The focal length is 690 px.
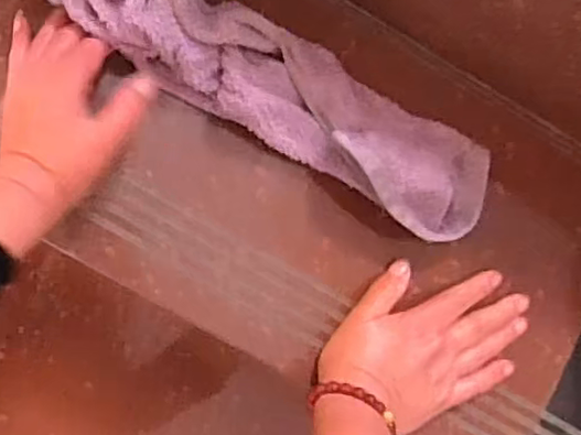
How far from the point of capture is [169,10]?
1.382 ft

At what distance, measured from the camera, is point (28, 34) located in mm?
432

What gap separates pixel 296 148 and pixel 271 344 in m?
0.137

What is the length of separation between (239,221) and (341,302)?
90 mm

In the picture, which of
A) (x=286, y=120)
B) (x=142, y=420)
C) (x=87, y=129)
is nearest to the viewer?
(x=87, y=129)

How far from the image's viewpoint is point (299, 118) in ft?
1.528

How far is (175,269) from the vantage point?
46.6cm

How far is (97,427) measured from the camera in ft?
1.984

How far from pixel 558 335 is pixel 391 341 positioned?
0.480 feet

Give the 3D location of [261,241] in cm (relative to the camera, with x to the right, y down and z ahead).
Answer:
(-2.2, 1.7, 48.5)

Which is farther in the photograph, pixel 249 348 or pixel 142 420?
pixel 142 420

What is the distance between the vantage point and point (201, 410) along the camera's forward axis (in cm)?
63.8

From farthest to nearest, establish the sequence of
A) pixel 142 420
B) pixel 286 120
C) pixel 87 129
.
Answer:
pixel 142 420 > pixel 286 120 > pixel 87 129

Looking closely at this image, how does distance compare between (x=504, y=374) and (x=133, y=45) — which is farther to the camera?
(x=504, y=374)

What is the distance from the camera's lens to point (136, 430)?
2.034 ft

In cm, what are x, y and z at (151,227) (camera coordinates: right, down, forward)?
(-9.5, 0.7, 45.9)

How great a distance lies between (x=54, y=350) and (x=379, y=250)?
294mm

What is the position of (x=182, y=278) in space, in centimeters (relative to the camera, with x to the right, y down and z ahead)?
(-7.5, 4.1, 46.8)

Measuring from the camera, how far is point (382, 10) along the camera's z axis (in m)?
0.494

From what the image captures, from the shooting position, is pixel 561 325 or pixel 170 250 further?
pixel 561 325

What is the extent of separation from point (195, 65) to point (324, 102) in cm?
9.0

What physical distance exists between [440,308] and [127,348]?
0.910ft

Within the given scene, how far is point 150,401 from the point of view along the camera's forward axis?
2.050 ft
